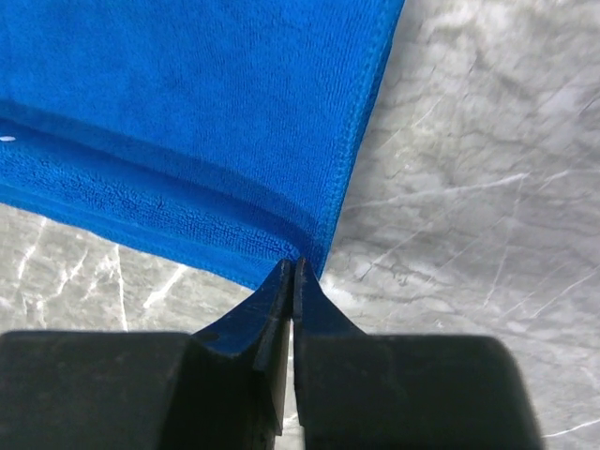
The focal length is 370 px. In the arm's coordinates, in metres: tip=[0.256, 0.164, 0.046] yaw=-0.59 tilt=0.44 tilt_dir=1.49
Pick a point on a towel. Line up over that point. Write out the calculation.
Towel: at (186, 130)
Going straight down, the gripper lands at: (306, 242)
Error right in the image ≈ -0.053 m
Error up in the image ≈ 0.047 m
Image right, in the arm's axes = (cos(yaw), sin(yaw)) = (cos(-0.59), sin(-0.59)) = (0.831, -0.556)
Image up, in the arm's axes = (-sin(yaw), cos(yaw)) = (0.556, 0.831)
Move = error right × image right + error up × image up = -0.053 × (0.831, -0.556) + 0.047 × (0.556, 0.831) = (-0.018, 0.069) m
Goal = tip + move = (0.256, 0.164) + (-0.018, 0.069) = (0.238, 0.233) m
Length of the move = √((-0.018)² + 0.069²) = 0.071 m
Lined up before moving (within 0.02 m)? 0.071 ≥ 0.02, so no
